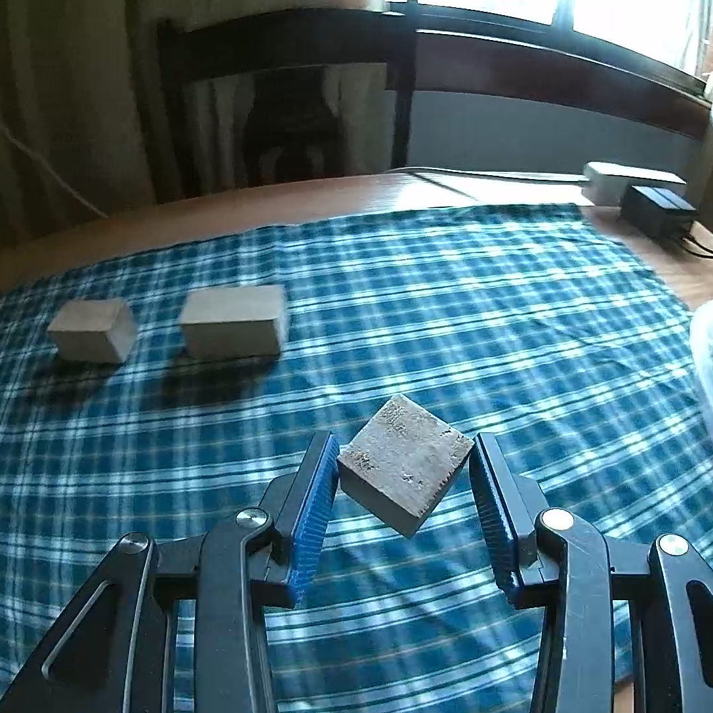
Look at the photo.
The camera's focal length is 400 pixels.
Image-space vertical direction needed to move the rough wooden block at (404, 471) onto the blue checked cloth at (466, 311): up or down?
up

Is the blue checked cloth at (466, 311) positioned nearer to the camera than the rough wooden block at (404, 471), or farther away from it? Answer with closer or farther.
farther

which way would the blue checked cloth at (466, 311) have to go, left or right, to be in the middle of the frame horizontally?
left

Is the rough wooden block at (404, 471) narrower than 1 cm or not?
no

